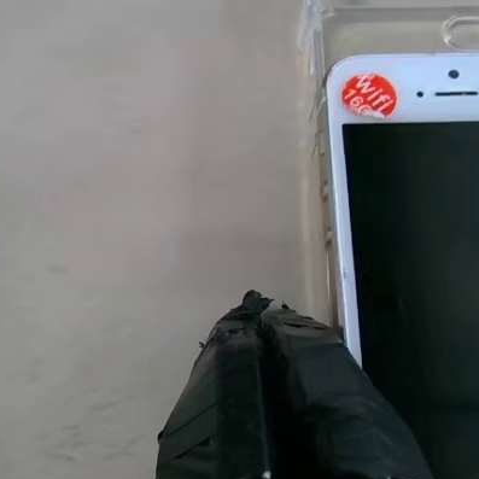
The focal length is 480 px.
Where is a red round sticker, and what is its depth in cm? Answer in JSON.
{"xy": [371, 97], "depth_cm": 10.4}
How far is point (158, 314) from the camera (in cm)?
10.6
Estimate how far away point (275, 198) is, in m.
0.112
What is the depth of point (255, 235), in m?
0.110
